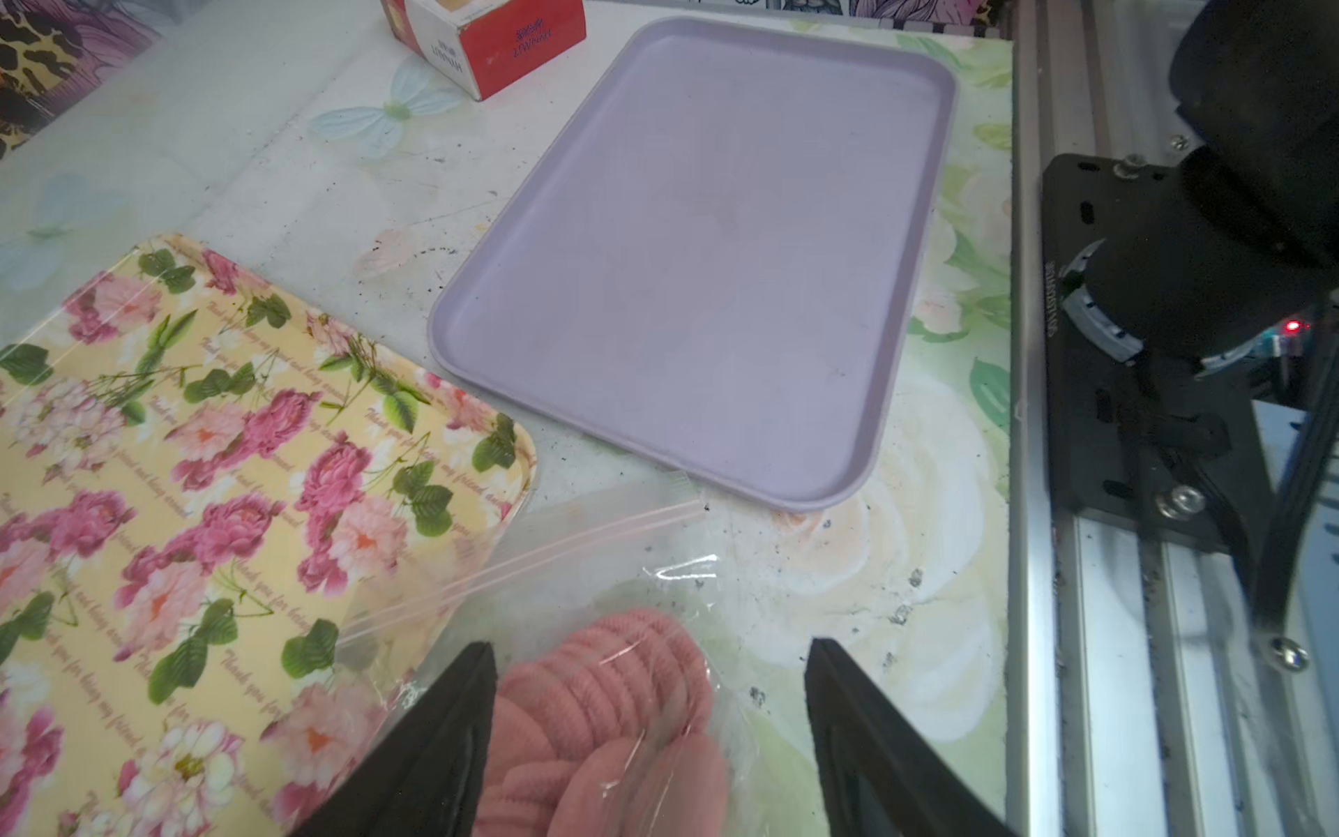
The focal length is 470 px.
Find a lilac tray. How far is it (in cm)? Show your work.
Location: (688, 253)
Opposite edges: (511, 199), (912, 297)
Size in the image = √((912 - 511)² + (297 - 199)²) = 413 px
Actual size ≈ 22.7 cm
Distance = focal length · actual size / size in the image = 470 · 22.7 / 413 = 25.8 cm
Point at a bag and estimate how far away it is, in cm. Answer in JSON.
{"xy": [580, 536], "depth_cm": 19.8}
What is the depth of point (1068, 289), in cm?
21.8
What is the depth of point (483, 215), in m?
0.29
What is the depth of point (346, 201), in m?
0.31
